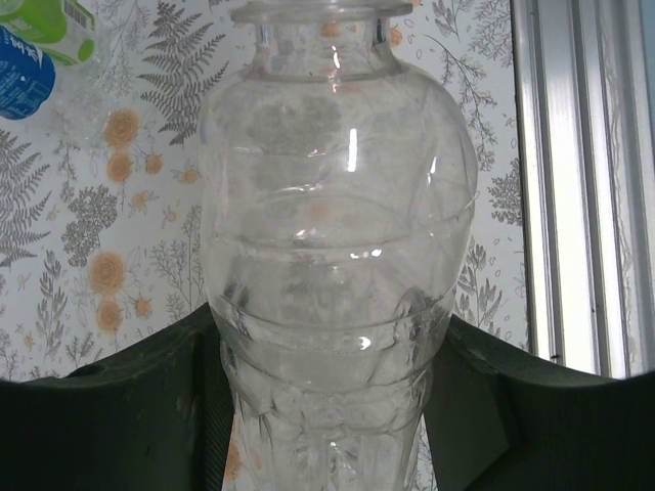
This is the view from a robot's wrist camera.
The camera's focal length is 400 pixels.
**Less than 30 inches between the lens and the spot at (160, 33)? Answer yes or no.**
Yes

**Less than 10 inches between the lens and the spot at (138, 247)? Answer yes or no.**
No

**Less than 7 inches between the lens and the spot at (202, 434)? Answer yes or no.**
Yes

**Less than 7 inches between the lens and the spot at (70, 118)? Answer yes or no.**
No

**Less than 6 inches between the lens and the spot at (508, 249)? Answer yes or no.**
No

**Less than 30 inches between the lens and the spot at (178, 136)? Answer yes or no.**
Yes

